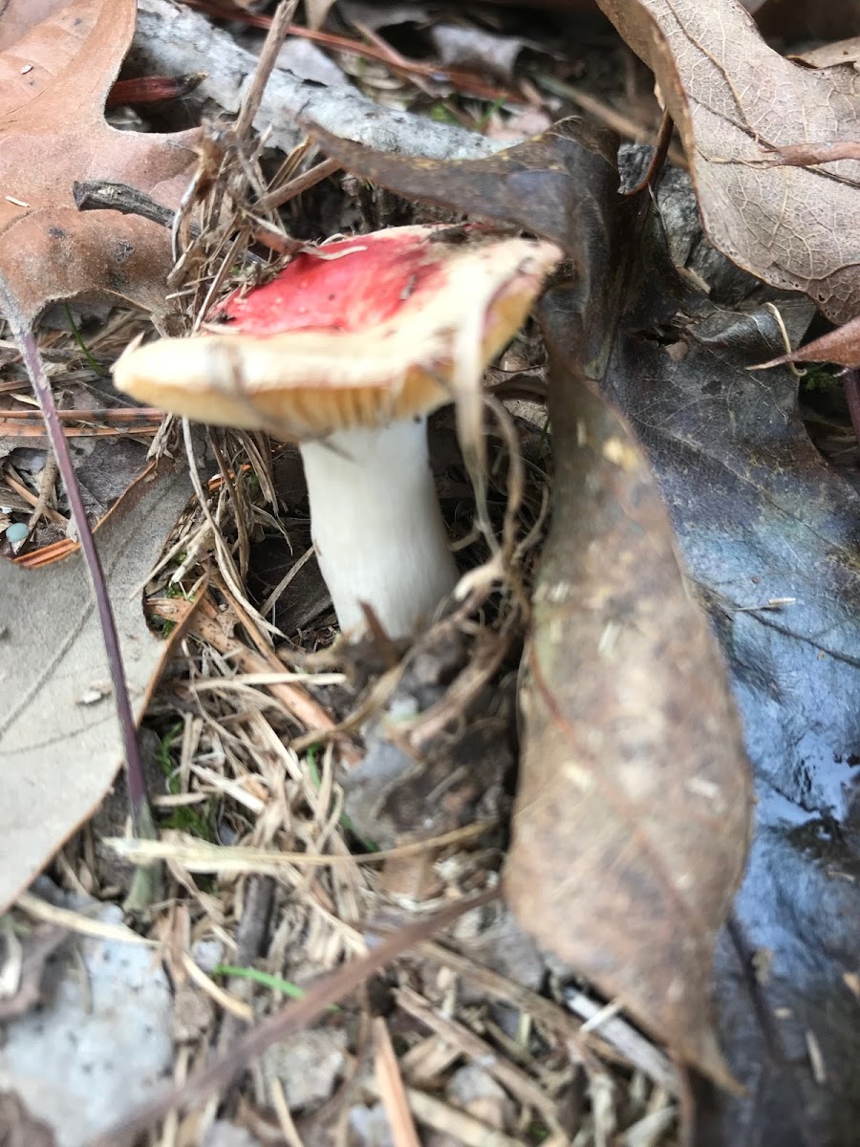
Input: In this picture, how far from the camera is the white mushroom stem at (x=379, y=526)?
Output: 11.9 cm.
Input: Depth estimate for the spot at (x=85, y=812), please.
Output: 11.3 cm.
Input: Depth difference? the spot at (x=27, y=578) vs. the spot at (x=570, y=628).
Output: 2.5 cm.
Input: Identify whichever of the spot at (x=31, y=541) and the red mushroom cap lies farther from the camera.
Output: The spot at (x=31, y=541).
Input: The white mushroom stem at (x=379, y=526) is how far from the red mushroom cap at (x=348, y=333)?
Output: 2.3 cm.
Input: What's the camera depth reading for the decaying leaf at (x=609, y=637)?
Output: 10.1 cm.
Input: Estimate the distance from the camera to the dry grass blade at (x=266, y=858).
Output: 11.3 cm.
